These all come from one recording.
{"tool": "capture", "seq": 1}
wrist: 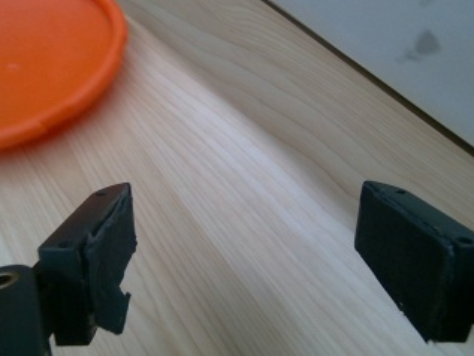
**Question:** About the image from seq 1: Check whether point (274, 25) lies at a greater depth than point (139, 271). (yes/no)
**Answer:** yes

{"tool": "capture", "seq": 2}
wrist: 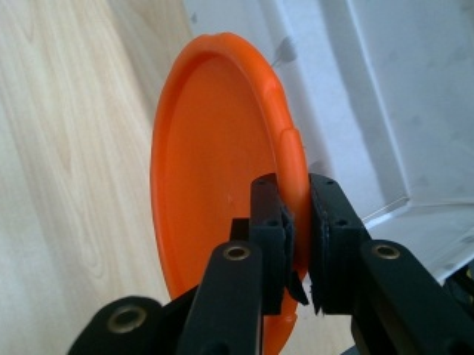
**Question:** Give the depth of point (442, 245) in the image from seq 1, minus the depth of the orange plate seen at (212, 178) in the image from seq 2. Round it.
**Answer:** -5in

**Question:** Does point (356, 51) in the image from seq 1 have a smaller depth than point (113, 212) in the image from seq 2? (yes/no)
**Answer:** yes

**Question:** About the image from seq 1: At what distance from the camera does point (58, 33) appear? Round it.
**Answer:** ~8in

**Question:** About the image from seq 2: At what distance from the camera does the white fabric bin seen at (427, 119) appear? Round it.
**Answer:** ~17in

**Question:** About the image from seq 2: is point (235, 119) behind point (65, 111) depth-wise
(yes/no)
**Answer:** no

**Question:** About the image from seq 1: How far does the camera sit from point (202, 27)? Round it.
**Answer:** ~9in

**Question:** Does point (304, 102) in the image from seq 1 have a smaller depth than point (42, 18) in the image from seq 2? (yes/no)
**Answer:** yes

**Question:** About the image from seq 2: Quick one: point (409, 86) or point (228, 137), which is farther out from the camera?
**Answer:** point (409, 86)

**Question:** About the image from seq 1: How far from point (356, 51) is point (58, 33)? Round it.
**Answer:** ~7in

